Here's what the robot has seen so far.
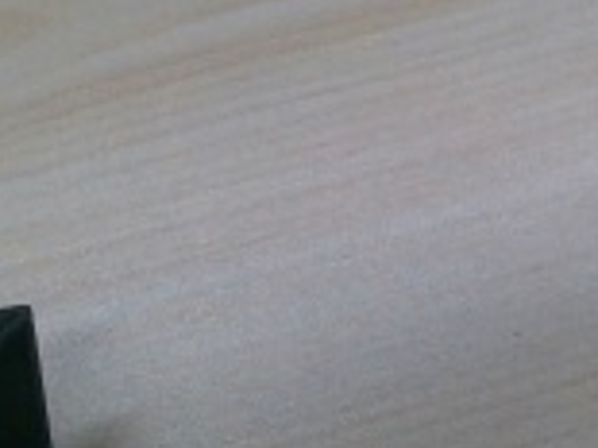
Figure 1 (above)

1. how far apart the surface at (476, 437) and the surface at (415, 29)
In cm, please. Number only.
6.5
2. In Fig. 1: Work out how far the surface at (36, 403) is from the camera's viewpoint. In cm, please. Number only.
8.4
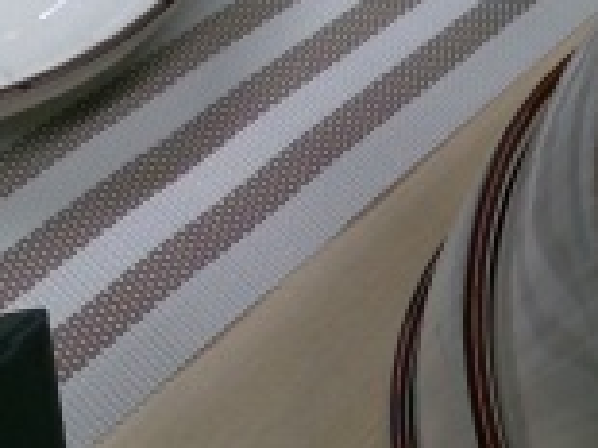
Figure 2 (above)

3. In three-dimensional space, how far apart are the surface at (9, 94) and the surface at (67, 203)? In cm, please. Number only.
3.3
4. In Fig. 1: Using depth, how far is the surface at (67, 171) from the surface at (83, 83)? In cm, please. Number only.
1.6
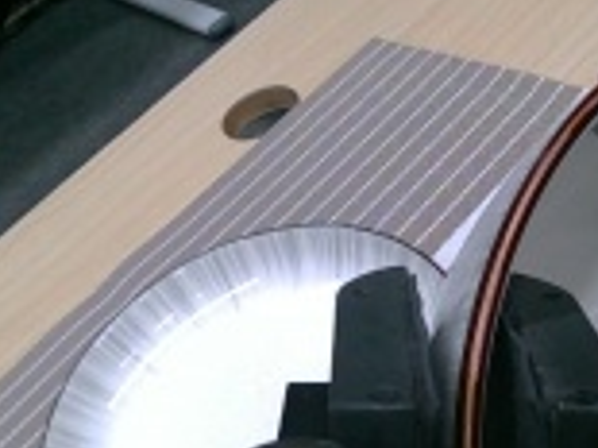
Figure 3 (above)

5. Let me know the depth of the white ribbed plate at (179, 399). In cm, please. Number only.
36.6
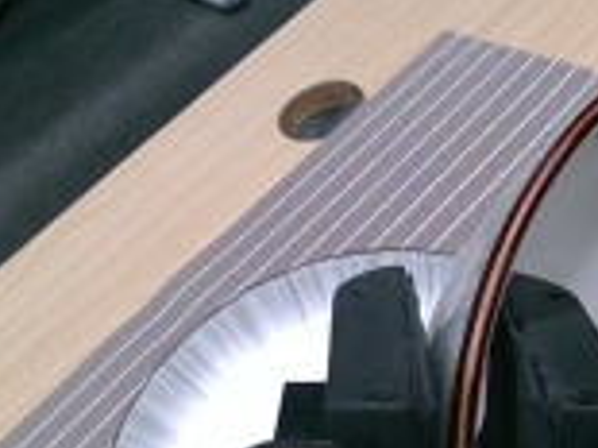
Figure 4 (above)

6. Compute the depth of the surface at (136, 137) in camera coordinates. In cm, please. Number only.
172.8
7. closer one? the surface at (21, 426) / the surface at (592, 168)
surface at (592, 168)
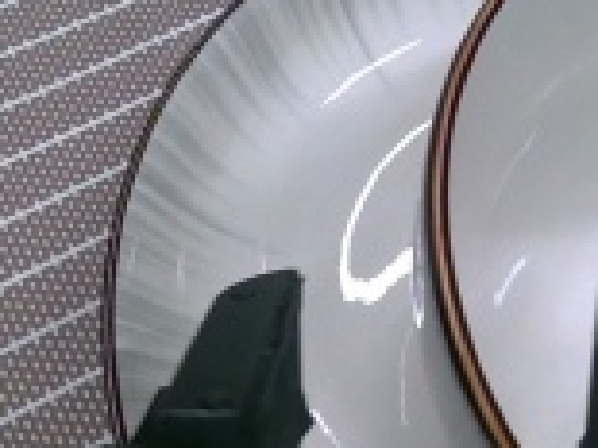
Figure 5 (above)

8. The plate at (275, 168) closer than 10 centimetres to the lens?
no
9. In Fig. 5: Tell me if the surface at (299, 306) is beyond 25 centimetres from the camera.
no
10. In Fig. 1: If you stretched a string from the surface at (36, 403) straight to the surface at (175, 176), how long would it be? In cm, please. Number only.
4.4
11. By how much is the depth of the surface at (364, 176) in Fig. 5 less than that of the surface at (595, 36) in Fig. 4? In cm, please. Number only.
26.2
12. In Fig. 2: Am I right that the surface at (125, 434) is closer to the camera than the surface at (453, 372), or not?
no
